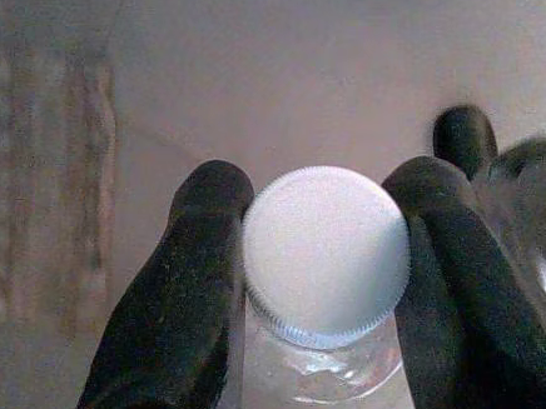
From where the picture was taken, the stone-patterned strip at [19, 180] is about seventy-three centimetres away.
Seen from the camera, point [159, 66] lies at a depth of sixty-six centimetres.
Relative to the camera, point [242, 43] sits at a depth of sixty-two centimetres.
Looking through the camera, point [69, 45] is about sixty-eight centimetres away.
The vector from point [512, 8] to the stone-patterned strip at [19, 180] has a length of sixty-eight centimetres.
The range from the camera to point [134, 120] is sixty-nine centimetres.
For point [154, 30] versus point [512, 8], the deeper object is point [154, 30].
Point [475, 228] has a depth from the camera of seven centimetres.
